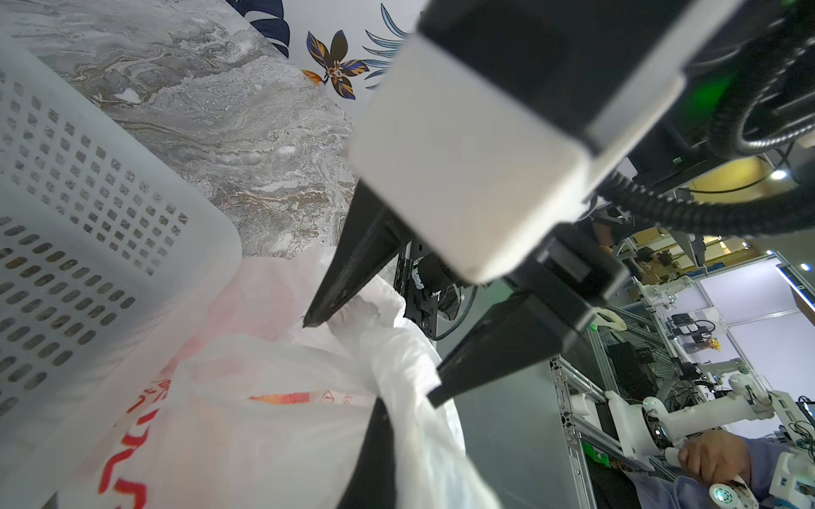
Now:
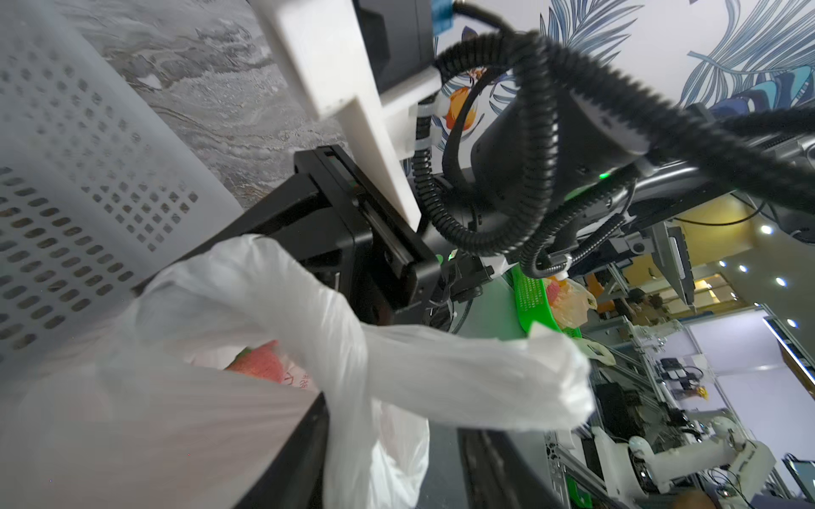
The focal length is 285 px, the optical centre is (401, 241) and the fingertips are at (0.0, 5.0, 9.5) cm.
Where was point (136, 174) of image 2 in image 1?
[125, 202]
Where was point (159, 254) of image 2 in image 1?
[157, 277]
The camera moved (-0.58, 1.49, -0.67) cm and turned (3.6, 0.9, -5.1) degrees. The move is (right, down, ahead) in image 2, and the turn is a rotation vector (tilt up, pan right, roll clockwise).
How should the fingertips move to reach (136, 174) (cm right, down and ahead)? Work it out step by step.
Match in image 1: (125, 202)
Lens distortion: small, but non-square pixels can throw off triangulation
Depth by eye ~ 21.7 cm
Right of the camera ~ -20.1 cm
Down from the camera ~ -4.8 cm
Offset = (right, down, depth) - fingertips = (-20.1, -4.8, 21.7) - (0.0, 5.0, 9.5) = (-20.1, -9.8, 12.2) cm
Would closing now pinch that exact spot? no
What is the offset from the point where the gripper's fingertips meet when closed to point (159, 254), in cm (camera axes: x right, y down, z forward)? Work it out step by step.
Match in image 1: (157, 277)
Lens distortion: small
Without the rotation = (157, 277) rotated by (-3.6, -0.9, 5.1) degrees = (144, 273)
Parallax in y = 273 - 254 = 19 px
Pixels from centre = 273 - 241 = 32 px
Depth = (focal length * move down - pixels from centre * move ahead) / parallax = (285 * 1.49 - 32 * (-0.67)) / 19 = (424.65 - (-21.44)) / 19 = 446.09 / 19 = 23.5 cm
Right of the camera = (x - centre x) * depth / focal length = (159 - 401) * 23.5 / 285 = -20.0 cm
Down from the camera = (y - centre y) * depth / focal length = (254 - 241) * 23.5 / 285 = 1.1 cm
Offset = (right, down, depth) - fingertips = (-20.0, 1.1, 23.5) - (0.0, 5.0, 9.5) = (-20.0, -3.9, 14.0) cm
Would closing now pinch that exact spot? no
